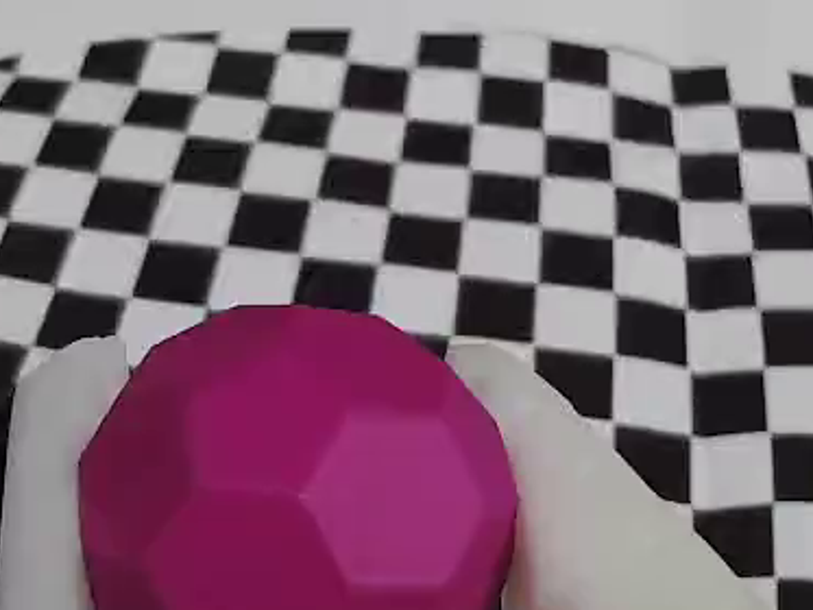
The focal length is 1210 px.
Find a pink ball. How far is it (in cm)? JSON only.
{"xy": [301, 493], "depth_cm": 8.3}
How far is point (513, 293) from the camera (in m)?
0.299
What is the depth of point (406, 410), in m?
0.090
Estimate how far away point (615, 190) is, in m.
0.327
